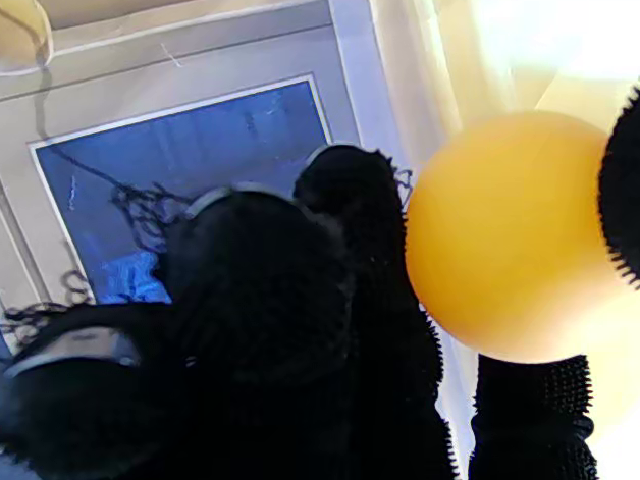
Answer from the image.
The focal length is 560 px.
How far is the spot at pixel (25, 53) from me, looking through this camera? Use inches. A rough figure will do. -> 17 inches.
How far away from the viewer does the spot at pixel (70, 227) sit? Use inches. A rough figure will do. -> 18 inches.
Which object has the greater depth, the spot at pixel (621, 64) or the spot at pixel (558, 279)? -> The spot at pixel (621, 64).
Where along the depth axis is the spot at pixel (235, 163), counting from the camera? Use inches. A rough figure will do. -> 19 inches.
I want to know how far the spot at pixel (11, 342) is from the camera. Use inches. A rough figure will do. -> 18 inches.
How far off is the spot at pixel (637, 61) from whoever took this picture? Use inches. A rough figure will do. -> 22 inches.
